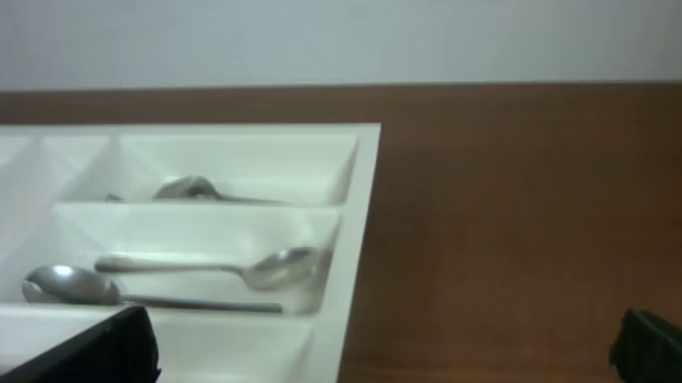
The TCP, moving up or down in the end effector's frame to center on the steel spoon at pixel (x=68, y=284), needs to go 0.164 m down.
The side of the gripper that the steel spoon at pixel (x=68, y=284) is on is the left.
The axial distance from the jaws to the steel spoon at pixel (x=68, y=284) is 0.211 m.
